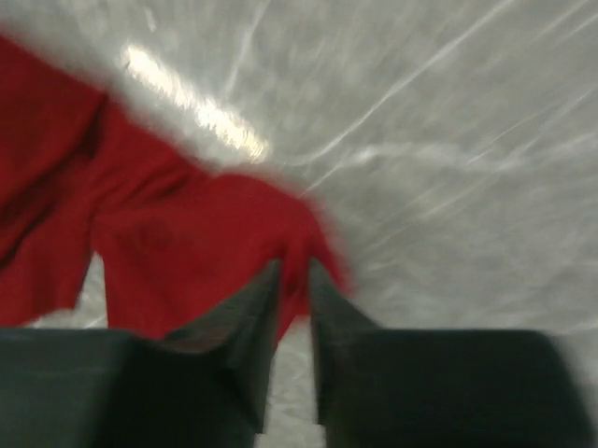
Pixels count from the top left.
Taking depth into account, the point at (243,200) and the point at (238,320) are 24.6 centimetres apart.
From the lens, the point at (289,152) is about 34.4 centimetres away.
The distance from the camera to the point at (107,346) is 3.3 centimetres.
In terms of distance to the camera, between the point at (221,74) and the point at (232,350) the larger belongs to the point at (221,74).
From the viewpoint of this photo, the point at (243,200) is 32.4 centimetres away.
Of the point at (238,320) and the point at (58,116), the camera is farther from the point at (58,116).
Straight-line distance, the point at (58,116) to the point at (221,74): 15.4 centimetres.
The distance separating the point at (289,152) and the point at (107,346) is roughly 32.0 centimetres.
